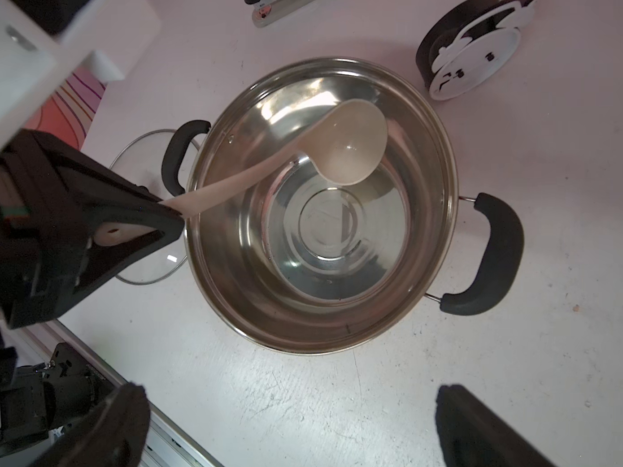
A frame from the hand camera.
**If I want the fingers aimed exactly at the black-and-white reel at x=471, y=42, how do I shift them without going forward (cm)? Round it.**
Jog 16 centimeters to the right and 11 centimeters up.

**left or right to line up w/ the pot at x=316, y=260?**
Right, as far as I can tell.

**how far forward along the tool axis is the pot at x=316, y=260 relative to the finger tips
[cm] Round it.**
Approx. 27 centimeters.

**Would moving the gripper 60 centimeters in its pointing direction leave it still before the black-and-white reel at x=471, y=42?**
no

